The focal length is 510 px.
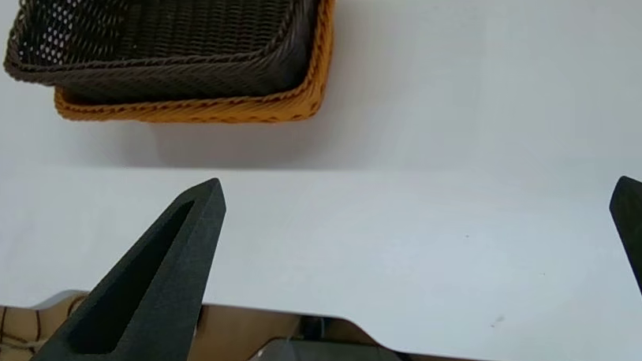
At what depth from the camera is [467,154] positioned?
1.572 ft

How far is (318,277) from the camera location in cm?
48.0

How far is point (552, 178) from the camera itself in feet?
1.455

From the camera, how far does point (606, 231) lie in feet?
1.349

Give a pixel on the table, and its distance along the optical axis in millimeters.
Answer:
(573, 87), 470 millimeters

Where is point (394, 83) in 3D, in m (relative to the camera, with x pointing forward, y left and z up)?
(0.536, -0.078, 0.100)

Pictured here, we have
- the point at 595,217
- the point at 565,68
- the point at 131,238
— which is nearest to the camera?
the point at 595,217

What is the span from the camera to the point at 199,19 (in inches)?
25.01

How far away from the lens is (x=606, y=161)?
43.3 centimetres

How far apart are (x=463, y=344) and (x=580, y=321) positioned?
0.318 ft

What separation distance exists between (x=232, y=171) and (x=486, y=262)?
0.925 feet

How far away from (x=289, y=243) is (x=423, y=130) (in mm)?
174

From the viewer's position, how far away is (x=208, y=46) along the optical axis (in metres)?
0.616

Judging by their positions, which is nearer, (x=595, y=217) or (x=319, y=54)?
(x=595, y=217)

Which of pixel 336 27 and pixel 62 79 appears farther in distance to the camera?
pixel 336 27

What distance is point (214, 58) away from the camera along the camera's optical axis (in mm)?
446

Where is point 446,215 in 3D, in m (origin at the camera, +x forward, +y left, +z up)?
(0.463, -0.116, -0.033)

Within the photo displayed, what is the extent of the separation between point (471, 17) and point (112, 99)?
382mm
